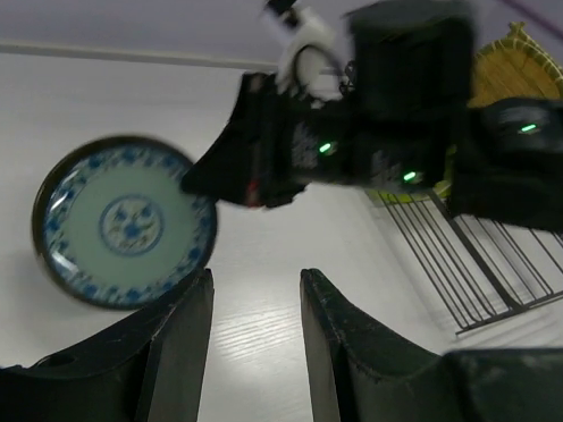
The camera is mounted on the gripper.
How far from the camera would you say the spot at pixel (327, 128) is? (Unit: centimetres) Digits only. 29.6
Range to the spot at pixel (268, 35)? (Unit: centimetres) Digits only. 74.5
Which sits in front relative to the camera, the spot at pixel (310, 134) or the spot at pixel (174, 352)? spot at pixel (174, 352)
